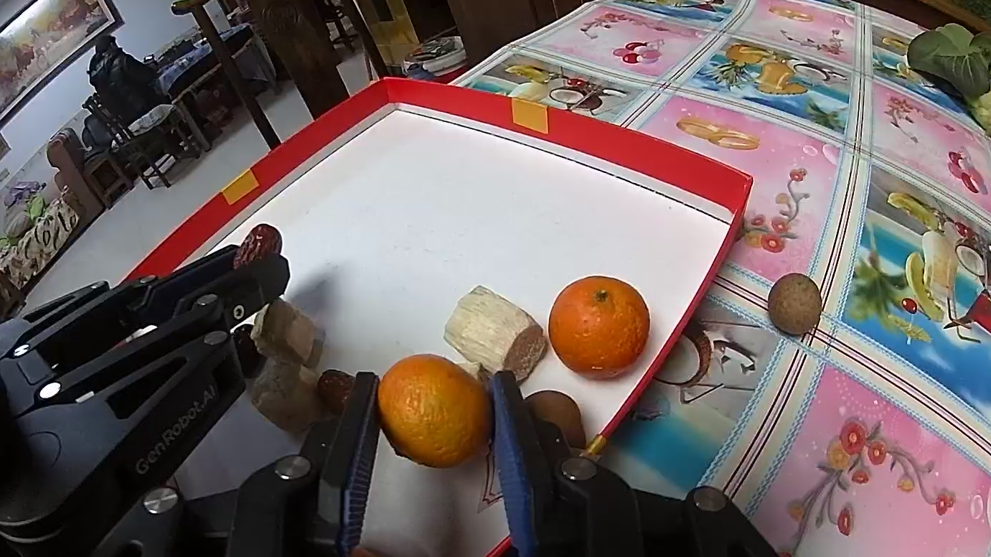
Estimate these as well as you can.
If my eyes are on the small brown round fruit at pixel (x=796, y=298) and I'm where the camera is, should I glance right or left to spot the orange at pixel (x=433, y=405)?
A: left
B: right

A: left

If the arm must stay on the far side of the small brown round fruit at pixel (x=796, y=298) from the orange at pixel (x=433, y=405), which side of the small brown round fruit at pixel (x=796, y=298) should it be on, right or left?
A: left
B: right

B: right

